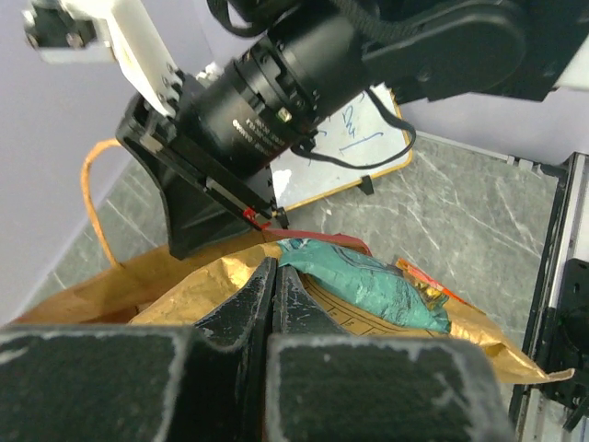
- If you stretched a string from point (468, 207) straight to point (168, 22), how long would it be?
A) 0.44 meters
B) 0.87 meters
C) 0.62 meters
D) 0.31 meters
- C
- Can you tell how far point (232, 170) is from the camera?
A) 0.05 meters
B) 0.21 meters
C) 0.10 meters
- B
- Could you figure out which of point (239, 299) and point (524, 39) is farther away?
A) point (524, 39)
B) point (239, 299)
- A
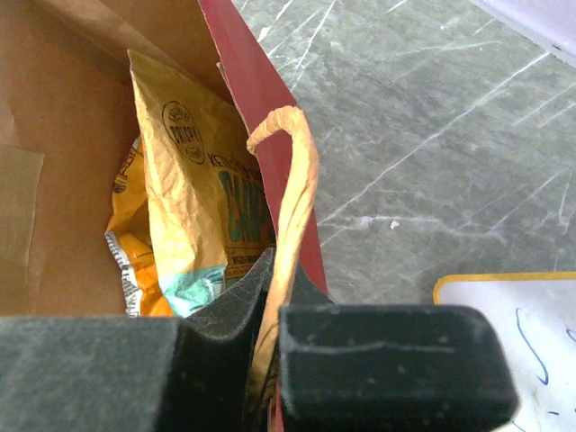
- If you stretched a string from point (520, 151) straight to point (525, 262), how long would it be?
A) 0.01 meters
B) 0.06 meters
C) 0.12 meters
D) 0.03 meters
- C
- Can you tell how far point (52, 29) is from the camera?
A) 0.82 meters
B) 0.20 meters
C) 0.41 meters
D) 1.66 meters
- B
- Could you figure out which of point (59, 25) and point (382, 292) is farther away?
A) point (59, 25)
B) point (382, 292)
- B
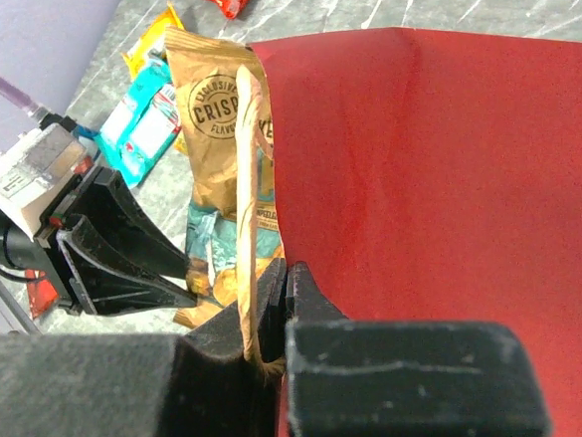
- If you stretched a string from point (65, 114) straight to point (68, 408), how long would it be?
A) 1.48 meters
B) 2.65 meters
C) 0.83 meters
- C
- Can you tell how far point (68, 408) is from the camera? Round it.
- 0.03 meters.
- Could you figure out which of point (129, 418) and point (294, 308) is farther away?
A) point (294, 308)
B) point (129, 418)
- A
